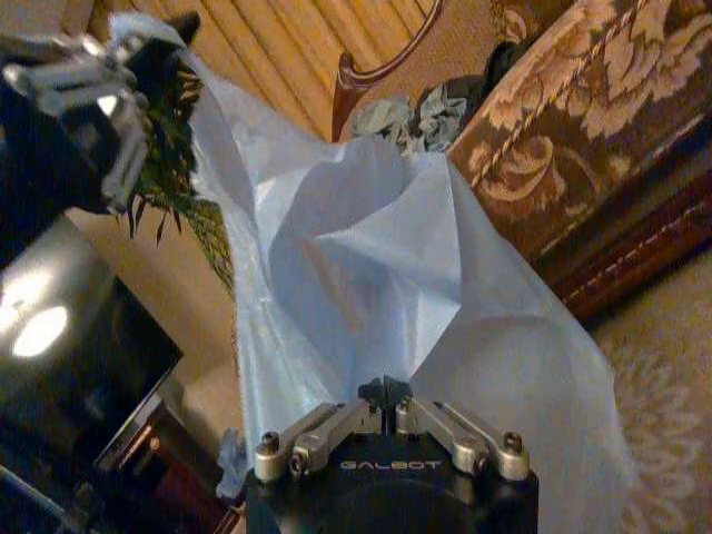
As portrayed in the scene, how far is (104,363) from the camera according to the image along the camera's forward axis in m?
1.928

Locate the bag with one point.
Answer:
(378, 279)

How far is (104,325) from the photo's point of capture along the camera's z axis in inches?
76.47

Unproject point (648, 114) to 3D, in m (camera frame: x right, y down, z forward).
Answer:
(0.459, -0.188, 0.575)

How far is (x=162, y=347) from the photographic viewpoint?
2.049 meters

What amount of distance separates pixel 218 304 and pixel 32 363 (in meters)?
0.936

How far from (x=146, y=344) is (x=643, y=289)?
7.317ft

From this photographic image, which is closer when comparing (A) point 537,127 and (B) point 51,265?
(A) point 537,127

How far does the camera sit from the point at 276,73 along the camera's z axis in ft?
7.426

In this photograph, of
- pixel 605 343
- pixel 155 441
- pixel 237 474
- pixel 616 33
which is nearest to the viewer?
pixel 616 33

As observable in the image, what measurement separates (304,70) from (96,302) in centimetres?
154.6

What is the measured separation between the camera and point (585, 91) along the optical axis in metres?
0.602

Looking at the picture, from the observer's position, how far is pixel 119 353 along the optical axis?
196.3 centimetres

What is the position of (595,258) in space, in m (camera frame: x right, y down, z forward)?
(0.495, -0.020, 0.760)

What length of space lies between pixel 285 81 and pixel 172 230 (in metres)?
1.002

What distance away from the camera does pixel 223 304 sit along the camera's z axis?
236.1 cm

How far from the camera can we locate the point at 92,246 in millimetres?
2064

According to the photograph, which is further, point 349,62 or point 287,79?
point 287,79
